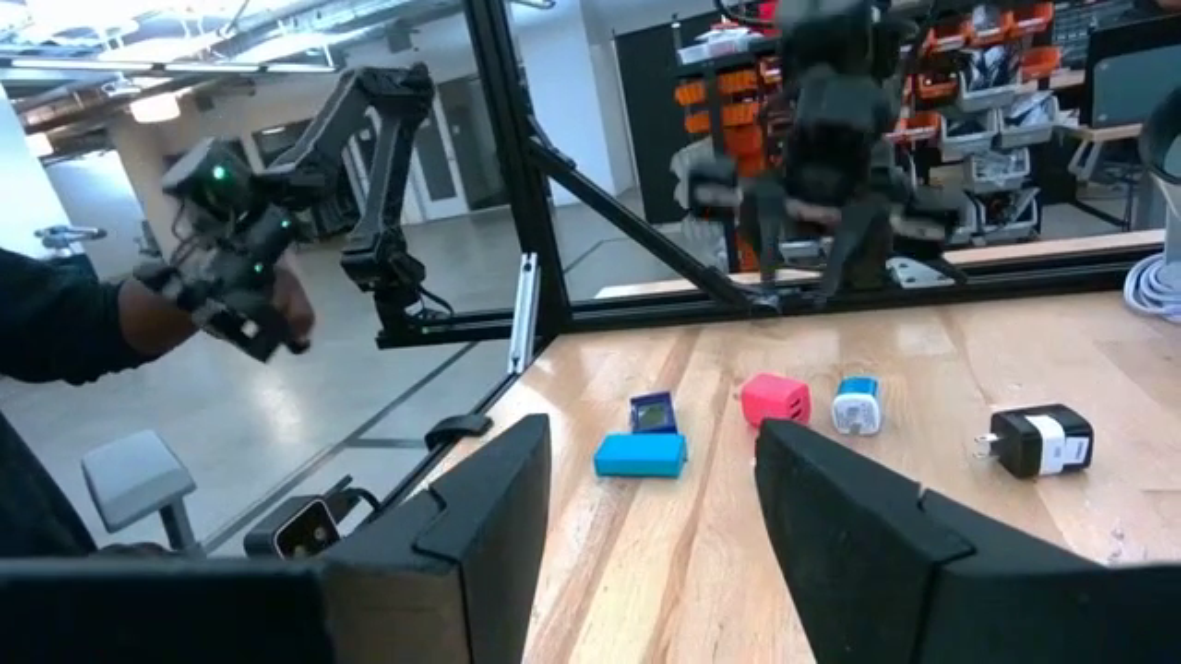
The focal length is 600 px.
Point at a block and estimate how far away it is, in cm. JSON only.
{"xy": [777, 397], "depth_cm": 43.0}
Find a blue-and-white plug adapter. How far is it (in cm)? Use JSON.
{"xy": [855, 404], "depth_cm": 40.9}
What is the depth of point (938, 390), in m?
0.451
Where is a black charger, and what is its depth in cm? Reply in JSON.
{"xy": [1039, 441], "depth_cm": 33.0}
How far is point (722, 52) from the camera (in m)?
2.349
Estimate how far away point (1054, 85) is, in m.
1.757
